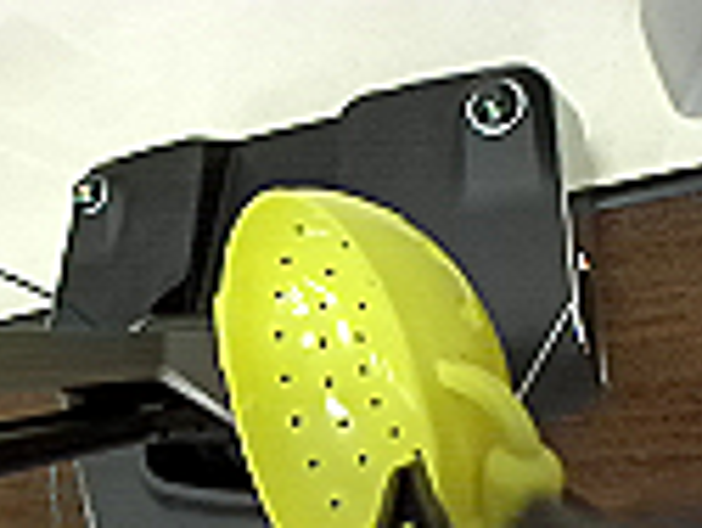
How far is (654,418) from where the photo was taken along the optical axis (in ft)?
2.06

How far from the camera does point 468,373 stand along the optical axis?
0.13 meters

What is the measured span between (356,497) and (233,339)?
8.0 centimetres

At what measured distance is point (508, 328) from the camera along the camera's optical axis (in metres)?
0.42

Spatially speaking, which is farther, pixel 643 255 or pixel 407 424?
pixel 643 255

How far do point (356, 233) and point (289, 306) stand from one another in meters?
0.07

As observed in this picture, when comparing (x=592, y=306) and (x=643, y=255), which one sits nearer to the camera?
(x=592, y=306)

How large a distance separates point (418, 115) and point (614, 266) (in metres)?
0.38

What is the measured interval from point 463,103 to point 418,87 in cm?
5.7

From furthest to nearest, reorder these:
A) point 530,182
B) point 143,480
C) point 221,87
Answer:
point 221,87
point 143,480
point 530,182

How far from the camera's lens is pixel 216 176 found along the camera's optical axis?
66.0 centimetres

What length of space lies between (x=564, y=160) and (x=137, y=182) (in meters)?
0.53

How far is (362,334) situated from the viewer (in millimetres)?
204

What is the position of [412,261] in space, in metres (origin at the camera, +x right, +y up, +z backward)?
(0.020, 0.001, -0.159)

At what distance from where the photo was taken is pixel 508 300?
1.399 feet

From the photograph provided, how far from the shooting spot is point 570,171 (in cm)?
45.4

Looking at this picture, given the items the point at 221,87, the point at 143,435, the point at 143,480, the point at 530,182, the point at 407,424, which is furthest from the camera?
the point at 221,87

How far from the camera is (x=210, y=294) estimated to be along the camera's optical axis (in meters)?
0.62

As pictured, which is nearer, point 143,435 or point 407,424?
point 407,424

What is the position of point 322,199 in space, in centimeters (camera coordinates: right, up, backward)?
(-0.9, 2.2, -17.2)

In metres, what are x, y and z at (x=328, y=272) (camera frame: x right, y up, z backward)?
(-0.009, -0.003, -0.208)

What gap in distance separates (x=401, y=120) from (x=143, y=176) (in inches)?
14.28

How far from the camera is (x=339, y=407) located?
206 millimetres
